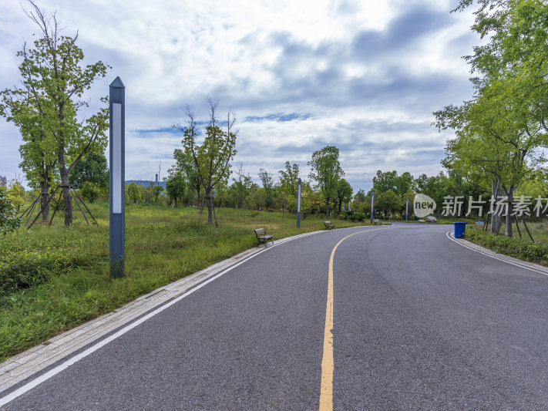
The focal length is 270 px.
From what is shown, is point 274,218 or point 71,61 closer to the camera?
point 71,61

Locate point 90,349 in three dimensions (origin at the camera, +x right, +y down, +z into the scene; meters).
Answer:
(-2.32, 1.83, 3.38)

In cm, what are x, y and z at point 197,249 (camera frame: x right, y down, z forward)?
(-285, 165, 998)

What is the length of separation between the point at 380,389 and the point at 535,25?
422 inches

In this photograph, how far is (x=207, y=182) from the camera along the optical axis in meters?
18.5

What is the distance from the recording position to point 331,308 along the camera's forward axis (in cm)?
479

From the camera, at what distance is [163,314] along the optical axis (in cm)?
451

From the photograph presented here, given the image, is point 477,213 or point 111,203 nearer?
point 111,203

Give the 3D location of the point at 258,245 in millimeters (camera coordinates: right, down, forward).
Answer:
(-740, 1937, 12850)

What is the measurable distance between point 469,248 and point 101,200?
5965 centimetres

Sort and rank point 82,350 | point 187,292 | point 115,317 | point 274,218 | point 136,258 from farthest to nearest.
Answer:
point 274,218
point 136,258
point 187,292
point 115,317
point 82,350

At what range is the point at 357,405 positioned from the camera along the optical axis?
242 centimetres

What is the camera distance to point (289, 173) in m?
39.1

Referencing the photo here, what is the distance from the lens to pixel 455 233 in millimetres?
18824

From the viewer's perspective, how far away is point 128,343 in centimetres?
355

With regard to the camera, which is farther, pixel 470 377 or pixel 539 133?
pixel 539 133

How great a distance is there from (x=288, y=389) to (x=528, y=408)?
2.19m

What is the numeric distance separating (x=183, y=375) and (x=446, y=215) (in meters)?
70.6

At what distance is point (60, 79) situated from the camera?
594 inches

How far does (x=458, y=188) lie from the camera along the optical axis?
5726 cm

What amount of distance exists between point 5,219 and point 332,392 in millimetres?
6532

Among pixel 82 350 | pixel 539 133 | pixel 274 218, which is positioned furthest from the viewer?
pixel 274 218

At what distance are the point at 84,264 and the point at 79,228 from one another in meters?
7.63
